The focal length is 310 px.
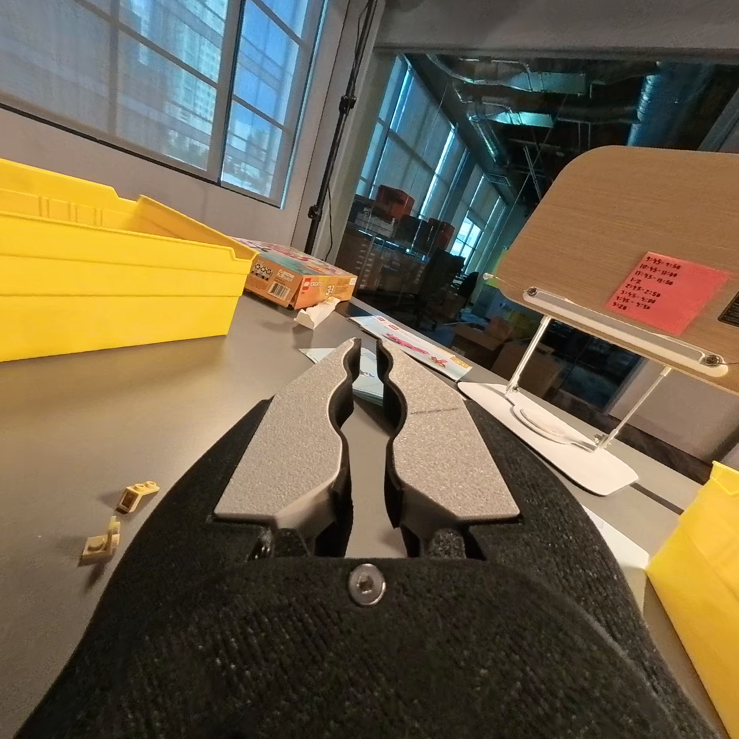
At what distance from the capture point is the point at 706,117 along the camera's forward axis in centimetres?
286.2

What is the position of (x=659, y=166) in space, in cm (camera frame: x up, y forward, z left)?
(25.1, 38.4, -35.9)

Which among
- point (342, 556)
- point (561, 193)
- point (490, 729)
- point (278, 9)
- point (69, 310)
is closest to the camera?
point (490, 729)

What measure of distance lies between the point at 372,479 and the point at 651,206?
467 millimetres

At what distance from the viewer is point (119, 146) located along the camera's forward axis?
222.1 cm

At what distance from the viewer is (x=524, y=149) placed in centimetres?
469.2

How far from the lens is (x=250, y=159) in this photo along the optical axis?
2.995 meters

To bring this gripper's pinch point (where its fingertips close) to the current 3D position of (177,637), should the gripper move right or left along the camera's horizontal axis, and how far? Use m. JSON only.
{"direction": "left", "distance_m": 0.027}

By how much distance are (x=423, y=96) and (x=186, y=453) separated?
561.1 cm

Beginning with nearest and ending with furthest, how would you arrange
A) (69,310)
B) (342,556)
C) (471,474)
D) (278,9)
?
(471,474) < (342,556) < (69,310) < (278,9)

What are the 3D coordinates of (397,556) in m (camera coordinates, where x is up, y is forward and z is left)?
(-0.112, 0.186, -0.017)

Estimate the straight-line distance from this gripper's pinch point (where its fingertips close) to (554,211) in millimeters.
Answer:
448

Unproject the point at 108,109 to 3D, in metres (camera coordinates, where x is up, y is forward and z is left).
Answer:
(1.791, 2.138, 1.801)

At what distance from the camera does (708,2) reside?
1.781 m

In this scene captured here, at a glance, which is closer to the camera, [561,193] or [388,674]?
[388,674]

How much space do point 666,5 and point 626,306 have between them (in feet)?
9.808

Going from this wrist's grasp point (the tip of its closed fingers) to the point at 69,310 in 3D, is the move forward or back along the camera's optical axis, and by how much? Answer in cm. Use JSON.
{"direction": "forward", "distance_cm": 6.8}

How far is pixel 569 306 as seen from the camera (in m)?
0.393

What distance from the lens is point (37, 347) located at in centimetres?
22.1

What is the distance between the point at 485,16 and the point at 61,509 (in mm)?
3747

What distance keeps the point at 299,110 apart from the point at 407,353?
3731 millimetres

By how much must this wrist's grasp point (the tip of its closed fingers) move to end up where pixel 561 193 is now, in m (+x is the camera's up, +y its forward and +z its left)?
(0.238, 0.291, -0.275)

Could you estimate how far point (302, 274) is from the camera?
50.3cm

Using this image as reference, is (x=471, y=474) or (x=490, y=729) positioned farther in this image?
(x=471, y=474)

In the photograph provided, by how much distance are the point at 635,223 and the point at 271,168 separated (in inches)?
142.69

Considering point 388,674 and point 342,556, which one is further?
point 342,556

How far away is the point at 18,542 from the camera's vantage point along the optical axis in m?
0.129
